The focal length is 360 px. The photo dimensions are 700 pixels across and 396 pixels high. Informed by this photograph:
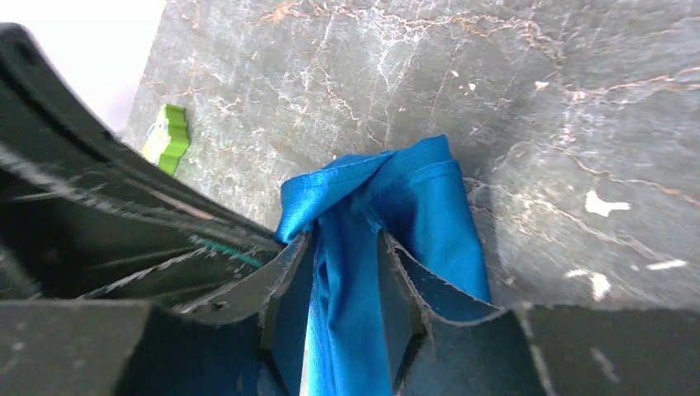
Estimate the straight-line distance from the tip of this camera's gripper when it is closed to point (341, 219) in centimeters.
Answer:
1.3

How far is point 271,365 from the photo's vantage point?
0.07 meters

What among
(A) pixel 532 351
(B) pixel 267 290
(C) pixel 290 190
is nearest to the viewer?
(A) pixel 532 351

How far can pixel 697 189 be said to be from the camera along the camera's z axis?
0.10 meters

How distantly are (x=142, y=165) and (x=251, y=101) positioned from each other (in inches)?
5.90

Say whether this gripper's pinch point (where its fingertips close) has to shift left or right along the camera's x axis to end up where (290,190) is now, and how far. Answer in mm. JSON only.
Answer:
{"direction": "left", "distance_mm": 22}

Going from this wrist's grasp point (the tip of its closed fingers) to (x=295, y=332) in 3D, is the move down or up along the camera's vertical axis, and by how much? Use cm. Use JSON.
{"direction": "down", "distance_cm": 2.1}

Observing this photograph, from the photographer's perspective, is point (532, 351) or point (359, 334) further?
point (359, 334)

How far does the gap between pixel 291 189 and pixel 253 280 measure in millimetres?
57

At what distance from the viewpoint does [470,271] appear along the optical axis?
0.420ft

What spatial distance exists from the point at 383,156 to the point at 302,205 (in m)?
0.04

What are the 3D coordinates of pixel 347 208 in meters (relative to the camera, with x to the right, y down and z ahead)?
(0.000, 0.004, 0.159)

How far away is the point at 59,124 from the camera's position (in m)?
0.11

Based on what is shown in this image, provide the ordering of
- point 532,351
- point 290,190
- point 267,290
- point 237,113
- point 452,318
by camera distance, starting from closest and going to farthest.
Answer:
1. point 532,351
2. point 452,318
3. point 267,290
4. point 290,190
5. point 237,113

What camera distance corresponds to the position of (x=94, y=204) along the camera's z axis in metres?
0.10

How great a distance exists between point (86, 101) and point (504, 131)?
1.975 ft

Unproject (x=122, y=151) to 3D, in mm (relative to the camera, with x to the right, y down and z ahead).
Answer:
(-79, -17, 125)

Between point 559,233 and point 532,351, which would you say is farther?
point 559,233

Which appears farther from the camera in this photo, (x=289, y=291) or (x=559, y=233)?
(x=559, y=233)

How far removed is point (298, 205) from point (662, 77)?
124 mm

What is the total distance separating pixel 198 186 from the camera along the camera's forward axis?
0.31 metres

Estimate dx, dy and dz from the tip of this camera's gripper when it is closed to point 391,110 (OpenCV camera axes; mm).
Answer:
(22, -59, 22)

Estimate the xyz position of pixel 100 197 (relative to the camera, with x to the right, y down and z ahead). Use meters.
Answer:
(-0.072, -0.001, 0.103)

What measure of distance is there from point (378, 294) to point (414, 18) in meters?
0.13

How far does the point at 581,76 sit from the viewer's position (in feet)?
0.39

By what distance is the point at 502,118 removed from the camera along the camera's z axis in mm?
135

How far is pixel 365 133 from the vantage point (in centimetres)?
18.2
